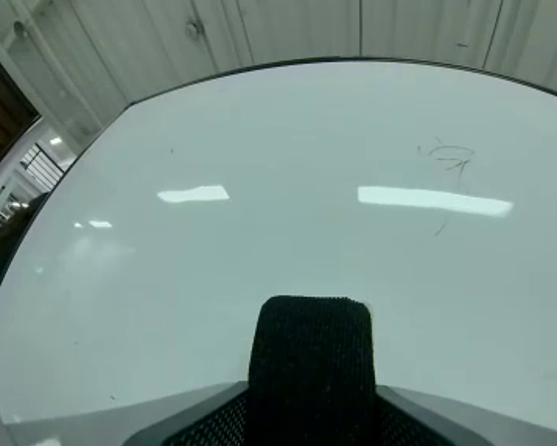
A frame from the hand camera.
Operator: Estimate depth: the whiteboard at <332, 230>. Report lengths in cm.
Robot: Approximately 15.0 centimetres.
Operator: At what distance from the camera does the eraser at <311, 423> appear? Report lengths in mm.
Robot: Approximately 65 millimetres.
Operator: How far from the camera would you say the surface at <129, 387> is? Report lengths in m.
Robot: Approximately 0.128 metres.
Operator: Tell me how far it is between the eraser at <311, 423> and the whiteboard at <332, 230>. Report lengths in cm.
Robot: Approximately 11.1 centimetres.
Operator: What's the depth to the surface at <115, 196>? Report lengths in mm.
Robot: Approximately 284 millimetres.
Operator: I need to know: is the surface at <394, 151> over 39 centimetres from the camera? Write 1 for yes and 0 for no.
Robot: 0
